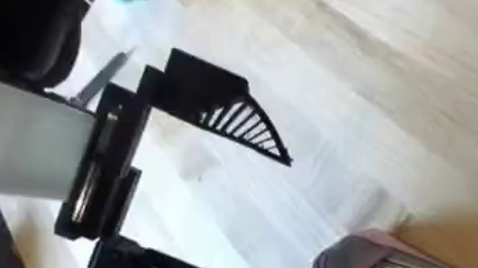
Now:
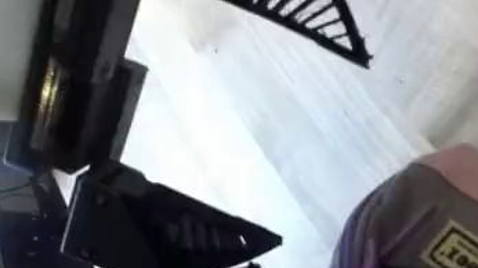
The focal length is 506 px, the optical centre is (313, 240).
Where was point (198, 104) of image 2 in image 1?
[181, 216]
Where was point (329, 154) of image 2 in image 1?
[283, 244]
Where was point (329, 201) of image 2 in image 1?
out of view
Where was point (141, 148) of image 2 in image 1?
hidden
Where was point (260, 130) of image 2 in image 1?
[232, 232]
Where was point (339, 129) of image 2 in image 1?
[290, 228]
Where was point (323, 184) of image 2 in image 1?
[279, 265]
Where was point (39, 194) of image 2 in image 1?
out of view
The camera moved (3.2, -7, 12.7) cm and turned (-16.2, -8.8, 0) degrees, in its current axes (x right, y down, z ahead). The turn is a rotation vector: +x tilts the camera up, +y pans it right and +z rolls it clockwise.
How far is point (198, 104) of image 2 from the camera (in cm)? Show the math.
Same point in image 1: (181, 216)
Lens distortion: small
Without the rotation = (181, 216) rotated by (16.2, 8.8, 0) degrees = (257, 69)
Parallax in x = 257 - 198 = 59 px
Pixels from centre = 257 - 313 = -56 px
Depth = (focal length · move right - pixels from centre · move ahead) / parallax = (506 · 3.2 - (-56) · 12.7) / 59 = (1619.2 - (-711.2)) / 59 = 2330.4 / 59 = 39.5 cm
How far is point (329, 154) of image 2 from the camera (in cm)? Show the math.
Same point in image 1: (283, 244)
Lens distortion: small
Without the rotation = (283, 244) rotated by (16.2, 8.8, 0) degrees = (362, 97)
Parallax in y = 97 - 154 = -57 px
Pixels from centre = 97 - 240 = -143 px
Depth = (focal length · move down - pixels from centre · move ahead) / parallax = (506 · (-7) - (-143) · 12.7) / (-57) = (-3542 - (-1816.1)) / (-57) = -1725.9 / (-57) = 30.3 cm
